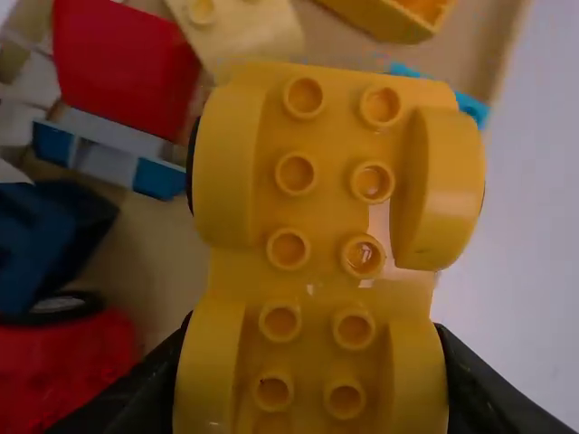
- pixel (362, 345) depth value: 7 cm.
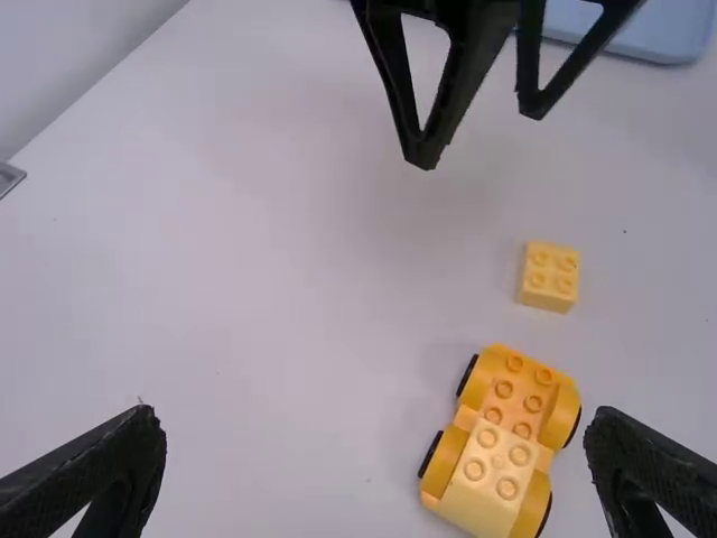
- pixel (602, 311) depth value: 28 cm.
